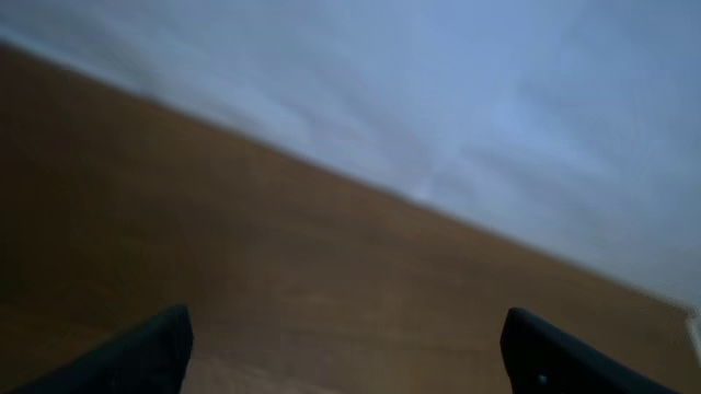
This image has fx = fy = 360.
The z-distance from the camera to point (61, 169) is 51.1 cm.
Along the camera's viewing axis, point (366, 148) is 66.0 cm out.
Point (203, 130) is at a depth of 65.2 cm.
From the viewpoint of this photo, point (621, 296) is 82.3 cm away.
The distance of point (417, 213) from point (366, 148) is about 18.2 cm.
